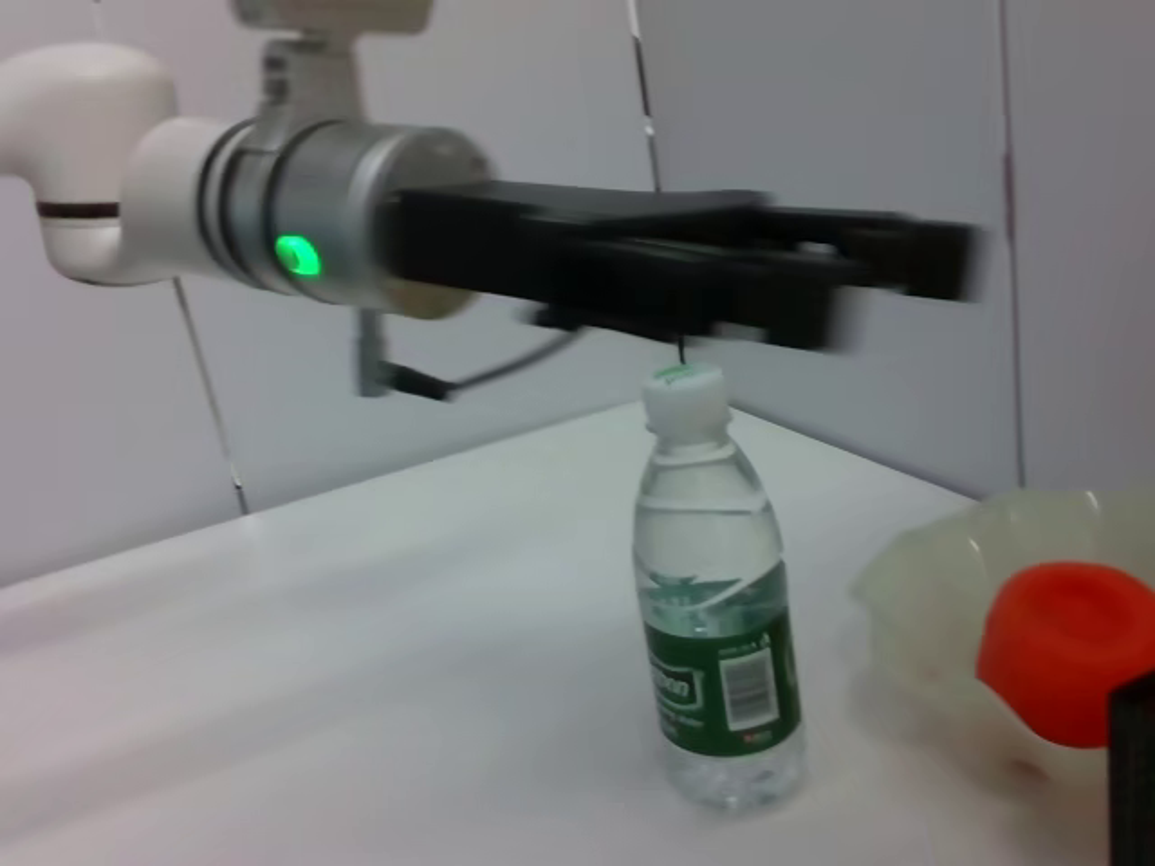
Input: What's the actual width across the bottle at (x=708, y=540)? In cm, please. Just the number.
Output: 5.7
